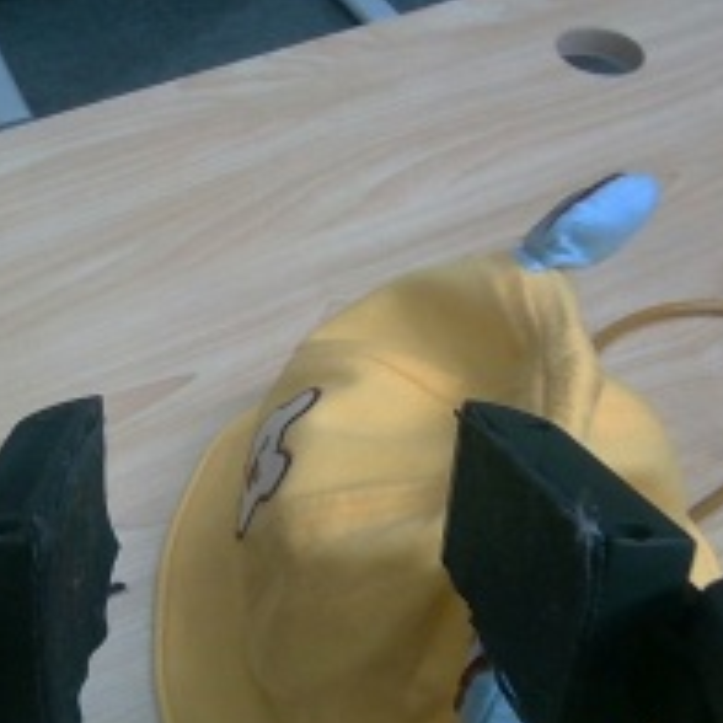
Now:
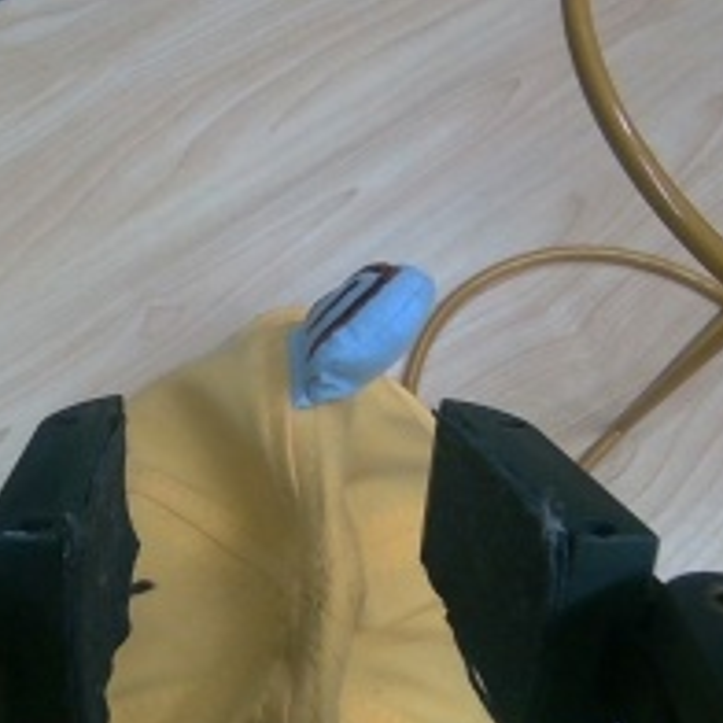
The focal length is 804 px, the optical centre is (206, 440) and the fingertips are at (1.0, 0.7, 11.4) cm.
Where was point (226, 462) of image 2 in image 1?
[454, 335]
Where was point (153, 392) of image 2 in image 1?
[374, 295]
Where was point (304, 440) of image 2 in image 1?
[542, 290]
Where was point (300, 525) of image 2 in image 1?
[542, 355]
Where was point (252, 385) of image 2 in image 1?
[482, 266]
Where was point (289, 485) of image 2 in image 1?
[529, 321]
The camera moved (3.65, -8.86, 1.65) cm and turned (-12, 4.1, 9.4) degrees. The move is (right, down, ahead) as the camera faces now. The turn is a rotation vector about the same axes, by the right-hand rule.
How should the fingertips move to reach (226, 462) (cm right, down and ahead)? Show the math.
Match in image 1: (454, 335)
Lens distortion: small
Corrected for the turn = (454, 335) rotated by (12, -4.1, -9.4) degrees = (369, 124)
Shift in y = 124 - 462 = -338 px
Pixels from centre = 124 - 440 = -316 px
Depth = (focal length * move down - pixels from centre * move ahead) / shift = (804 * (-8.86) - (-316) * 1.65) / (-338) = (-7123.44 - (-521.4)) / (-338) = -6602.04 / (-338) = 19.5 cm
Right of the camera = (x - centre x) * depth / focal length = (226 - 206) * 19.5 / 804 = 0.5 cm
Down from the camera = (y - centre y) * depth / focal length = (462 - 440) * 19.5 / 804 = 0.5 cm
Offset = (right, down, depth) - fingertips = (0.5, 0.5, 19.5) - (1.0, 0.7, 11.4) = (-0.5, -0.2, 8.1) cm
Between the fingers? no
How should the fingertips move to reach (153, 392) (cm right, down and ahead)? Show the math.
Match in image 1: (374, 295)
Lens distortion: small
Corrected for the turn = (374, 295) rotated by (12, -4.1, -9.4) degrees = (282, 92)
Shift in y = 92 - 392 = -300 px
Pixels from centre = 92 - 440 = -348 px
Depth = (focal length * move down - pixels from centre * move ahead) / shift = (804 * (-8.86) - (-348) * 1.65) / (-300) = (-7123.44 - (-574.2)) / (-300) = -6549.24 / (-300) = 21.8 cm
Right of the camera = (x - centre x) * depth / focal length = (153 - 206) * 21.8 / 804 = -1.4 cm
Down from the camera = (y - centre y) * depth / focal length = (392 - 440) * 21.8 / 804 = -1.3 cm
Offset = (right, down, depth) - fingertips = (-1.4, -1.3, 21.8) - (1.0, 0.7, 11.4) = (-2.4, -2.0, 10.4) cm
Between the fingers? no
